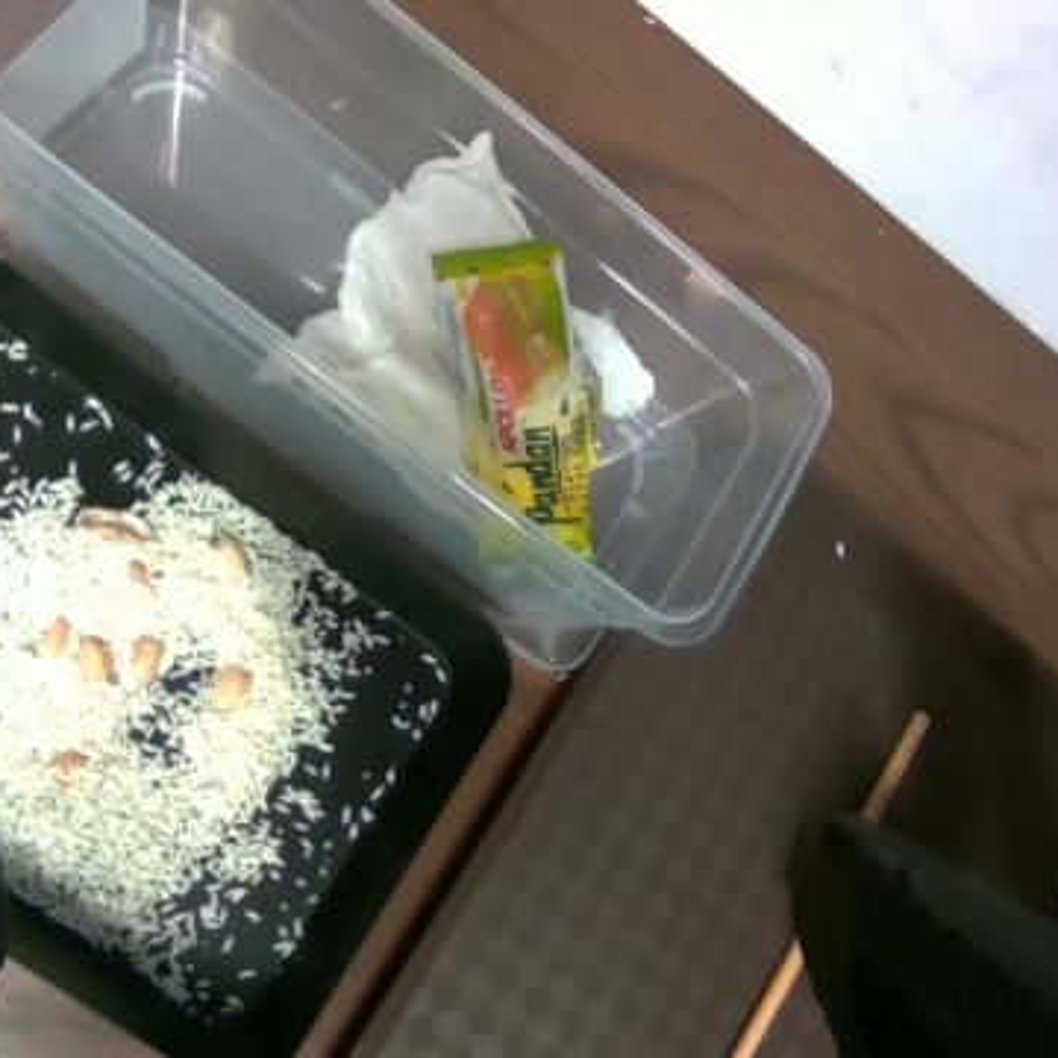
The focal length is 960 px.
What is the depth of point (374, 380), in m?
0.399
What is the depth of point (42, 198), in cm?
32.1
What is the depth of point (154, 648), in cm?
37.1
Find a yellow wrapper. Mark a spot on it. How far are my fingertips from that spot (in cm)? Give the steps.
Where the fingertips would meet: pixel (384, 869), depth ~ 9.5 cm
Yellow wrapper: pixel (524, 398), depth ~ 39.7 cm
Ahead = object depth - fingertip depth = 39.7 - 9.5 = 30.2 cm
Right of the fingertips ~ 5.5 cm
Down from the fingertips ~ -8.9 cm
Straight-line distance = sqrt(ahead**2 + right**2 + down**2) = sqrt(30.2**2 + 5.5**2 + (-8.9)**2) = 32.0 cm
